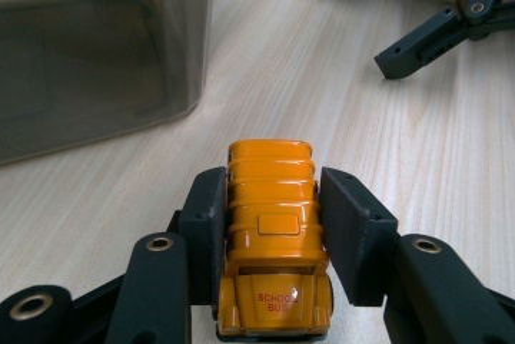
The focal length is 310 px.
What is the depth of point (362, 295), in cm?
7.5
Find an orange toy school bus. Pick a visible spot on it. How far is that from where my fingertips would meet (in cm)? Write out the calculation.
Where the fingertips would meet: pixel (272, 192), depth ~ 11.4 cm
Orange toy school bus: pixel (273, 294), depth ~ 7.9 cm
Forward = object depth - fingertip depth = 7.9 - 11.4 = -3.5 cm
Right of the fingertips ~ -0.3 cm
Down from the fingertips ~ 2.3 cm
Distance = sqrt(forward**2 + right**2 + down**2) = sqrt((-3.5)**2 + (-0.3)**2 + 2.3**2) = 4.2 cm
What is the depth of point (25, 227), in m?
0.12
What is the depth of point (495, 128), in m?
0.17
